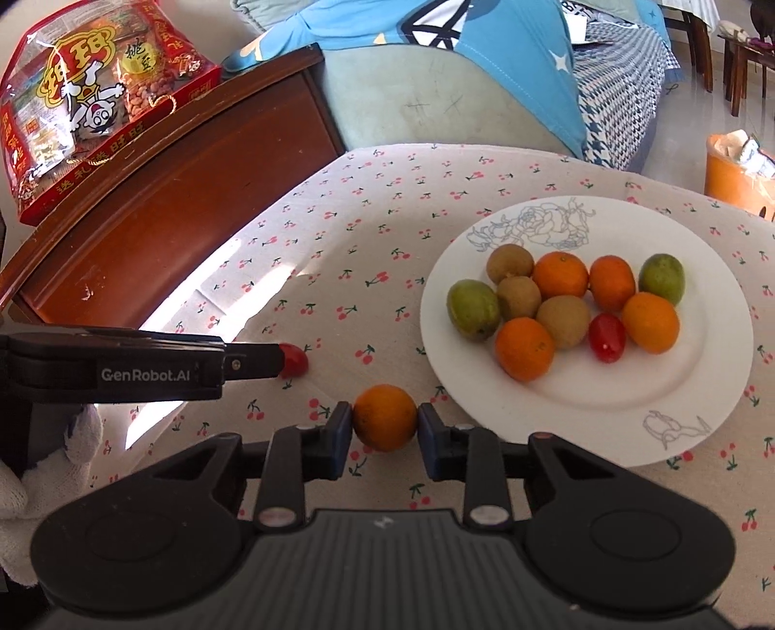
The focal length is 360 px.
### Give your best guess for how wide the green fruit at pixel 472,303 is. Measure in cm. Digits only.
2.6

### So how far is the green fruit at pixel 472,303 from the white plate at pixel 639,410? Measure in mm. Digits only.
100

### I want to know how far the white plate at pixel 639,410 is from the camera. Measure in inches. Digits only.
5.2

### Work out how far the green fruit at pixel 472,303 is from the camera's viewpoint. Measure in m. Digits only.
0.180

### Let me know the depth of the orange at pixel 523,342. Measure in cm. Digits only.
15.6

